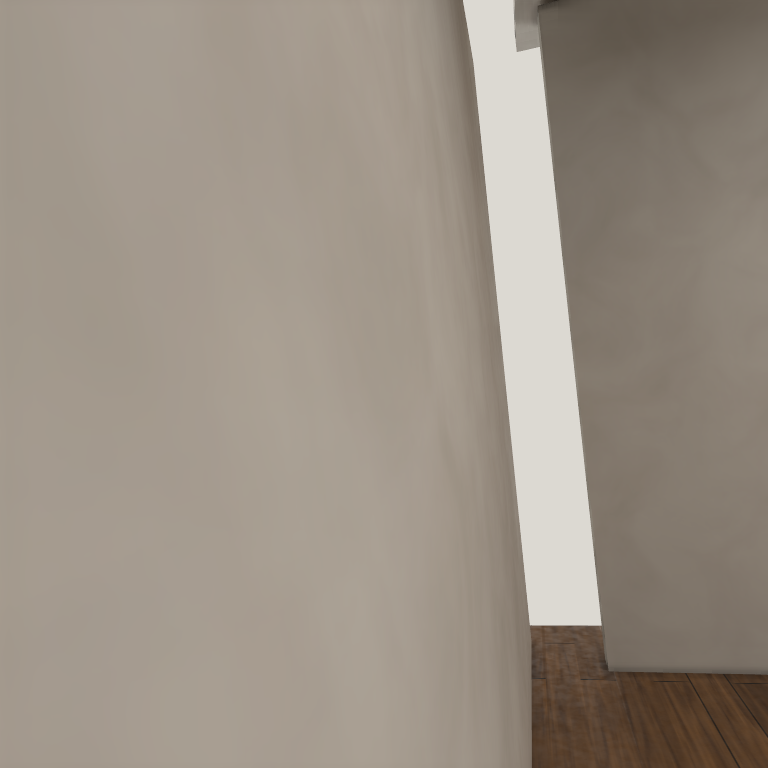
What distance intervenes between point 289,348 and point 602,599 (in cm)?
257.4

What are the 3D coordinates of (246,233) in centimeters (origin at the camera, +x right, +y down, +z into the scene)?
(-6.1, -6.6, 25.5)

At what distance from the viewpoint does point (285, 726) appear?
9.61 inches

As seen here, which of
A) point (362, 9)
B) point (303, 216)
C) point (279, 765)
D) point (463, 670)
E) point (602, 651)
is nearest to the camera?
point (279, 765)

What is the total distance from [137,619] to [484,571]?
0.98m

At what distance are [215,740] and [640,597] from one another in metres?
2.63

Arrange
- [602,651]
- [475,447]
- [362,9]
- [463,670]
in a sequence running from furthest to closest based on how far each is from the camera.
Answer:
[602,651] > [475,447] > [463,670] > [362,9]

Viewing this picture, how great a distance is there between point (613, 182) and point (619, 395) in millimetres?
926

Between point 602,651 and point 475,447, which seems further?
point 602,651

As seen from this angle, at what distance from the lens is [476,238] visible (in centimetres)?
180.8

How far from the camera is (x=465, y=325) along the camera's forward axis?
1182 millimetres

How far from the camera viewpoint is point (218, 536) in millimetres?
208

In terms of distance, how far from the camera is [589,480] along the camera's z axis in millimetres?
2501

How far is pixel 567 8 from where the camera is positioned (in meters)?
2.58

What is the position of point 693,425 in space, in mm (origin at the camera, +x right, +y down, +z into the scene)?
(1289, 173, 2407)

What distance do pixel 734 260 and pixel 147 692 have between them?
2756 millimetres

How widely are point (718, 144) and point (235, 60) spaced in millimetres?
2741

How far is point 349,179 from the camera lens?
42.9 cm

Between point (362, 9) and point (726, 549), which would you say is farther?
point (726, 549)

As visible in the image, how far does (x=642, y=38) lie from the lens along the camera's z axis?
8.205 ft

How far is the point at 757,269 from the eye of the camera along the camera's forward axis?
2.37 metres

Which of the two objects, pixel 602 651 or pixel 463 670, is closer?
pixel 463 670

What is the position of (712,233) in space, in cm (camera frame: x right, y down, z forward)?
(137.0, -62.8, 241.1)
